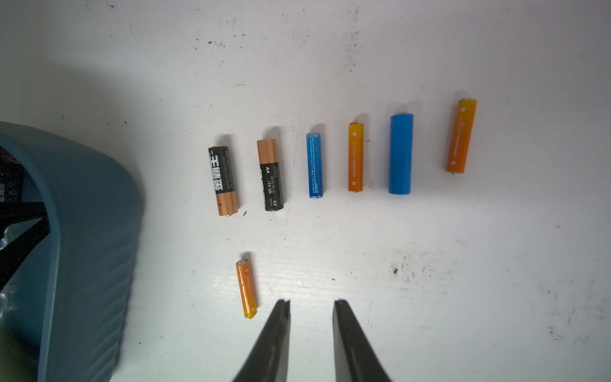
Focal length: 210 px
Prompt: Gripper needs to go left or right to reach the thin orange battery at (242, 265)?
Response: left

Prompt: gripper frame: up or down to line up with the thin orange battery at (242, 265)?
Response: down

